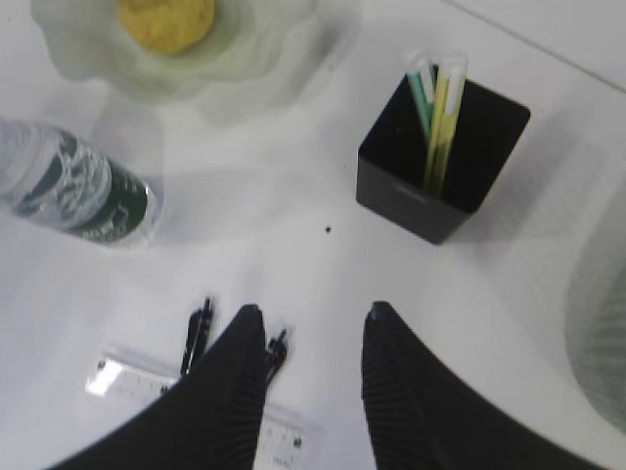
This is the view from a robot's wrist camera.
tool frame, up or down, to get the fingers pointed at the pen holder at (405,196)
Down.
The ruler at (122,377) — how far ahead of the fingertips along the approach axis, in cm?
17.8 cm.
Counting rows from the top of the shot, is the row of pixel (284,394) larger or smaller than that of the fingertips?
Larger.
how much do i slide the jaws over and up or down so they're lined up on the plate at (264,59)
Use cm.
Left: 3.3 cm, up: 2.6 cm.
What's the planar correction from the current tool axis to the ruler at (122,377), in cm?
Left: 13.5 cm, down: 18.0 cm.
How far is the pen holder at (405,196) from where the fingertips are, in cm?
18.0 cm.
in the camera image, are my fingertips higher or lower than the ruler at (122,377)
Higher.
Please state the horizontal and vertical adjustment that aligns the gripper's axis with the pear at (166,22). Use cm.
Left: 10.5 cm, up: 5.6 cm.
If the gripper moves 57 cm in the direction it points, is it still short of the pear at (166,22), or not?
No.
